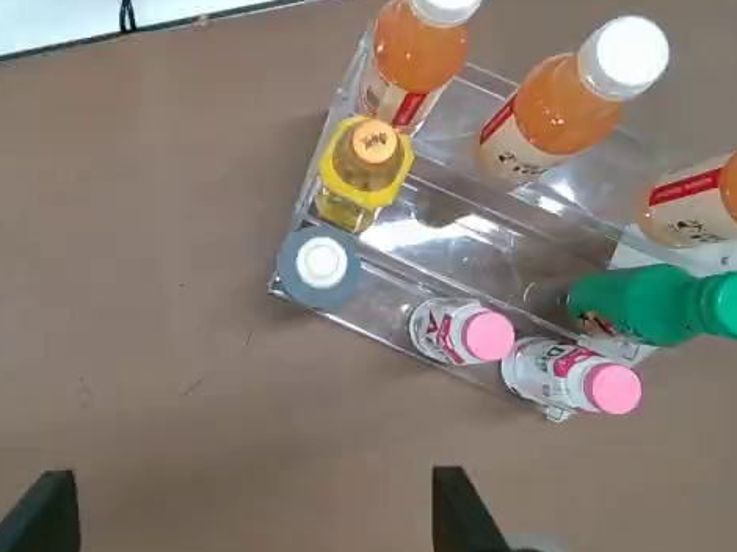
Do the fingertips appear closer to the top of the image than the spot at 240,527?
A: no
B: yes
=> B
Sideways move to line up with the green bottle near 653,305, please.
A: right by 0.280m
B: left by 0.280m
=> A
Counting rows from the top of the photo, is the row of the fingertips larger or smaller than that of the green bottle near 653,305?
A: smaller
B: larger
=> B
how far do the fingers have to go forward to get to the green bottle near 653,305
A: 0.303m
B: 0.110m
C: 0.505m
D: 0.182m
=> A
